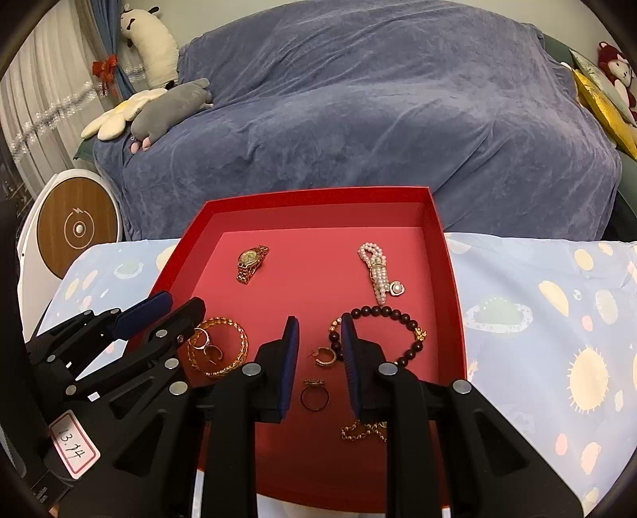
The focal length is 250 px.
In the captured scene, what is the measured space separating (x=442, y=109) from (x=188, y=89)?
3.440ft

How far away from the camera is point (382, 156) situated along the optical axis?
58.2cm

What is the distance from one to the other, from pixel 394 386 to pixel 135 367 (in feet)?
0.356

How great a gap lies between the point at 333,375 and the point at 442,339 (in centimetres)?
8.1

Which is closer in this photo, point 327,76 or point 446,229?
point 446,229

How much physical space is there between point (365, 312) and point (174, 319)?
0.445 ft

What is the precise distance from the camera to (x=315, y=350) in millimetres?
177

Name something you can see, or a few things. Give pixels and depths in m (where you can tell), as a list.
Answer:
- gold bangle (235, 347)
- pearl bracelet (378, 271)
- ring (315, 397)
- gold watch (252, 261): 0.229 m
- dark bead bracelet (390, 331)
- red tray (434, 265): 0.185 m

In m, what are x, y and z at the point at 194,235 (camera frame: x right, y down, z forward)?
(-0.133, -0.025, 0.238)

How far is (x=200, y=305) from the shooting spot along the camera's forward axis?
0.149 metres

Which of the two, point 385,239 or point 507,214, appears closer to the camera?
point 385,239

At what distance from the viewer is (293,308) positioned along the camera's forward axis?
0.205 metres

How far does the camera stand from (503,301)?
0.164 meters

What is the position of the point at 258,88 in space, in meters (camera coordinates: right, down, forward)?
(-0.263, -0.741, 0.857)

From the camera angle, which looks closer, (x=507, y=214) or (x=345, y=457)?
(x=345, y=457)

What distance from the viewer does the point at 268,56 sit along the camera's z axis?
31.55 inches

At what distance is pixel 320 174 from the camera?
0.650 m

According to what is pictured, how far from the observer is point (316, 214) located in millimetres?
249
